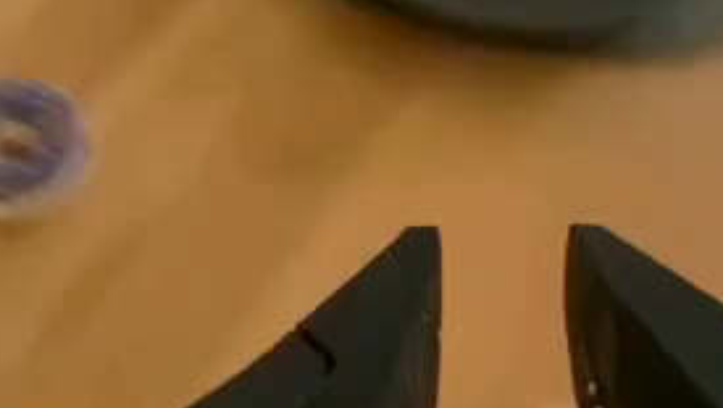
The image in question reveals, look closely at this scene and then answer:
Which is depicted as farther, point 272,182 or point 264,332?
point 272,182

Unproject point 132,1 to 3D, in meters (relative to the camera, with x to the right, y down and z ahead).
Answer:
(-0.090, -0.080, 0.335)

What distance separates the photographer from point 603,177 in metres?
0.319

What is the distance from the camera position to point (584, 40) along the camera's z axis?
33.6cm

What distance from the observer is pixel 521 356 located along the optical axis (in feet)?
0.924

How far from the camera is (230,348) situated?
27.2 centimetres

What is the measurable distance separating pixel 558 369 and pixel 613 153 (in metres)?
0.092

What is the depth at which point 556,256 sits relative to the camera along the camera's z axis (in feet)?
0.988

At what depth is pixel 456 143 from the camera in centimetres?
32.0

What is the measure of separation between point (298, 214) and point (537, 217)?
0.086m

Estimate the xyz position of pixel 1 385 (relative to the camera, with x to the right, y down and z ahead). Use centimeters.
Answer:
(-10.5, 5.2, 26.0)

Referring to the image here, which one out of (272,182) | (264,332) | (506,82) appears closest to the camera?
(264,332)

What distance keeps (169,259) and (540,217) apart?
13.0 centimetres

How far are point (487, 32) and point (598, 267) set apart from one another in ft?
0.818

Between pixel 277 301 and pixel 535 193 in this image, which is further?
pixel 535 193

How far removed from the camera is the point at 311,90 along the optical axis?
1.062 ft

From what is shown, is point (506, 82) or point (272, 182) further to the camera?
point (506, 82)

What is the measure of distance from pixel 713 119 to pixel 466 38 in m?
0.107

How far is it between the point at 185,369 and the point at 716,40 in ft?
0.848

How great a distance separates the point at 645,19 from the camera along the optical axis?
361 mm

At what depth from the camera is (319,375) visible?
6.8 centimetres

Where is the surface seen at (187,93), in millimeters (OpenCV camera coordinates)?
(-64, -41, 317)

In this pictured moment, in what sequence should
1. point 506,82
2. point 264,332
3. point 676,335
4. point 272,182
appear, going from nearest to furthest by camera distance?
point 676,335 < point 264,332 < point 272,182 < point 506,82
